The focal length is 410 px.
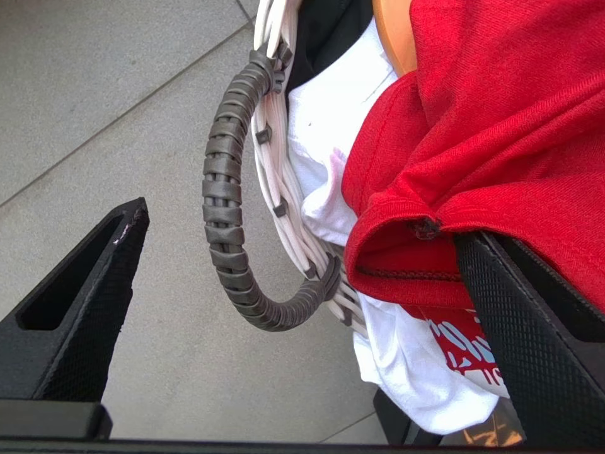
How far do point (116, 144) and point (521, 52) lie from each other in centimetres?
47.7

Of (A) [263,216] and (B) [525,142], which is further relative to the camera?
(A) [263,216]

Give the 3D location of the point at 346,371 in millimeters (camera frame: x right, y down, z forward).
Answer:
(71, 236, 672)

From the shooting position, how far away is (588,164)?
0.433 ft

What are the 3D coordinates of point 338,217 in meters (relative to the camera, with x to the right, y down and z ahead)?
(0.019, -0.005, 0.231)

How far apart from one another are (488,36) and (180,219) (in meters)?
0.471

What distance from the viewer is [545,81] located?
0.414 ft

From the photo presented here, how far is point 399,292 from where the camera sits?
14.8 cm

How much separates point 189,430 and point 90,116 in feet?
1.716

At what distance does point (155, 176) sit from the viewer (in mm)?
517

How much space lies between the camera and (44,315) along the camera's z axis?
3.23 inches

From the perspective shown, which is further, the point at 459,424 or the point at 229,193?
the point at 459,424

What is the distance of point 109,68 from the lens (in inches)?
18.28

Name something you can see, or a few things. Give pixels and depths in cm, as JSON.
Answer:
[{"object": "dark looped handle", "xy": [224, 208], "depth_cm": 14.3}]

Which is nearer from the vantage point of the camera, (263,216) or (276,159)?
(276,159)

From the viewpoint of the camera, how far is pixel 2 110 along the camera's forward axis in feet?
1.504

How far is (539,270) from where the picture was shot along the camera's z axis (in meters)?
0.100

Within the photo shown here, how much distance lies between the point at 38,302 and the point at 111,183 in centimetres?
47.6
